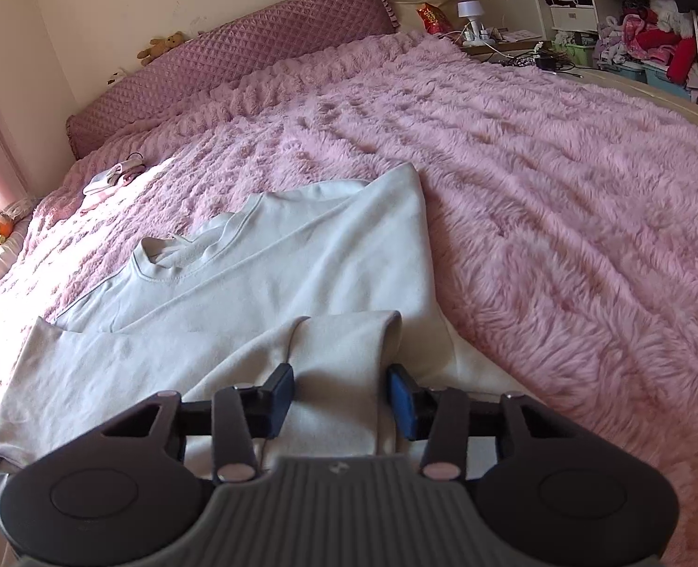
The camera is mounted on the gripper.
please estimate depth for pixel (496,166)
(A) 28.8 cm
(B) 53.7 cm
(A)
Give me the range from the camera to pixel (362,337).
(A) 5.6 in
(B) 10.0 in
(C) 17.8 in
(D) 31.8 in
(A)
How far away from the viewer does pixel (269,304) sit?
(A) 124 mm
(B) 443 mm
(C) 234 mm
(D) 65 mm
(C)
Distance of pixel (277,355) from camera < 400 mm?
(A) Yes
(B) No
(A)
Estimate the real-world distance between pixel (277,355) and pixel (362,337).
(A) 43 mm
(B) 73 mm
(A)
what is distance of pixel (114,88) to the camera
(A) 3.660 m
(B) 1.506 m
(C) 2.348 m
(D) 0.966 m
(B)
